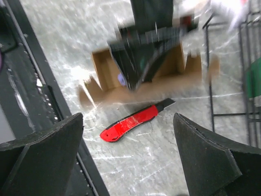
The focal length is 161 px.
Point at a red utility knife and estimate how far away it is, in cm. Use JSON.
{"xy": [132, 121], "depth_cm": 36.3}
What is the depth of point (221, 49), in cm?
38.0
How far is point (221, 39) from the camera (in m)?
0.381
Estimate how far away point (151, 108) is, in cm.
36.8
